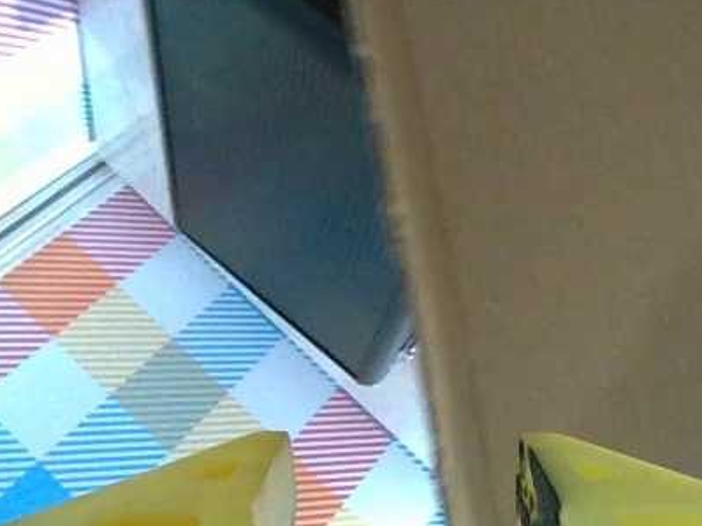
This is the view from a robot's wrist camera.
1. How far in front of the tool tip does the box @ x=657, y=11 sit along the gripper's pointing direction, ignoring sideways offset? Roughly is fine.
About 10 centimetres.
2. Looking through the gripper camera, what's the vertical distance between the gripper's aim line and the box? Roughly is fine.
Up by 4 centimetres.
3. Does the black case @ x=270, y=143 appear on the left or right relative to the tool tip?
Left.
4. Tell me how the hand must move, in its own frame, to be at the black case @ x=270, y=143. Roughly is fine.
Left by 7 centimetres, down by 6 centimetres and forward by 27 centimetres.
